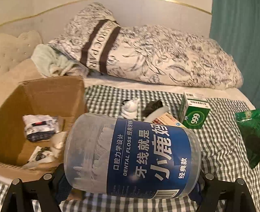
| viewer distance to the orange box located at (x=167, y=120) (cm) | 35.6 |
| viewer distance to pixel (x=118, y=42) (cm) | 51.2 |
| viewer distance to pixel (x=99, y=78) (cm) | 63.2 |
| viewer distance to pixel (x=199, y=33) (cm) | 100.7 |
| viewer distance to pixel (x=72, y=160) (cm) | 6.5 |
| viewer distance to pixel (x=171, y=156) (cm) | 6.9 |
